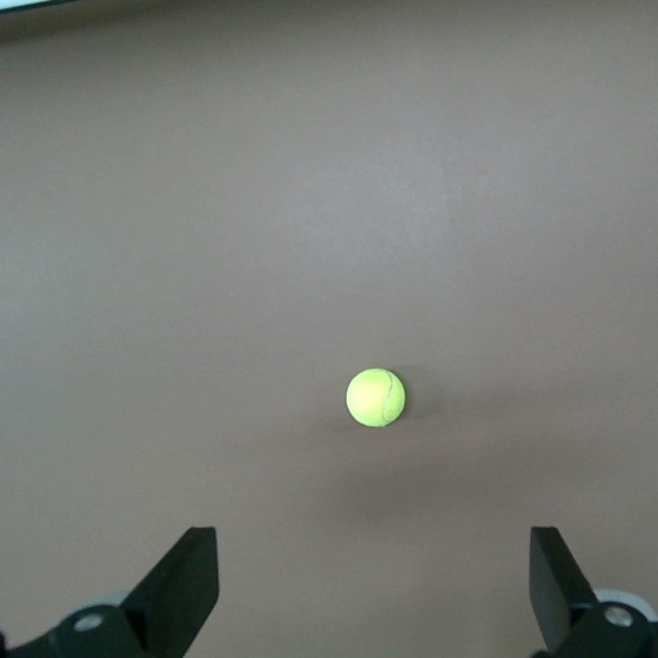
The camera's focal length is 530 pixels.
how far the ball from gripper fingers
approx 0.418 metres
